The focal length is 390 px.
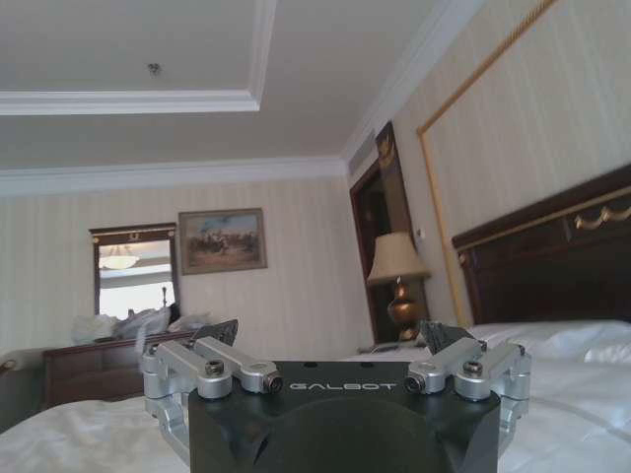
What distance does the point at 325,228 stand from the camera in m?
4.026

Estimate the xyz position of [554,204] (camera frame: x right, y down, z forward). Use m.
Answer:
(1.001, -0.144, 1.574)

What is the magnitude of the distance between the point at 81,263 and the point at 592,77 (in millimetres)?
3816

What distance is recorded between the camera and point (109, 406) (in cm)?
148.1

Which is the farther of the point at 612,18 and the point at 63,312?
the point at 63,312

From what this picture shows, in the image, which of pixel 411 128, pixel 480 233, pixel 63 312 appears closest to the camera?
pixel 480 233

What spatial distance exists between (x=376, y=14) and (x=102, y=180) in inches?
112.75

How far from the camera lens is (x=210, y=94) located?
2.956m

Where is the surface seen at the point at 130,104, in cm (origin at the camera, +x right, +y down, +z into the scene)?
(-133.3, -99.4, 283.0)

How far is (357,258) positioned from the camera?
4.021 meters

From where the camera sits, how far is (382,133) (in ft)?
10.456

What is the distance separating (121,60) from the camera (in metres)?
2.476

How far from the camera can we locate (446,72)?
90.92 inches

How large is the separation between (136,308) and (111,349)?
1.808 ft

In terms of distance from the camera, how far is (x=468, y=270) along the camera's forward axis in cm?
215.5

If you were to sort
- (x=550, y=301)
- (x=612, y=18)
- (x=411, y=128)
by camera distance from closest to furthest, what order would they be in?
1. (x=612, y=18)
2. (x=550, y=301)
3. (x=411, y=128)

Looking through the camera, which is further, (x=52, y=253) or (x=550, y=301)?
(x=52, y=253)

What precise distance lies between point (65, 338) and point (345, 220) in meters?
2.812

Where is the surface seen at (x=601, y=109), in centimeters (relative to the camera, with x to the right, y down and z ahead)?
(106.8, -47.6, 140.4)

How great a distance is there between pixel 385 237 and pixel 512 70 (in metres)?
1.238

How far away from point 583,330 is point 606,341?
0.223 feet

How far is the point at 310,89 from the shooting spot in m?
2.906
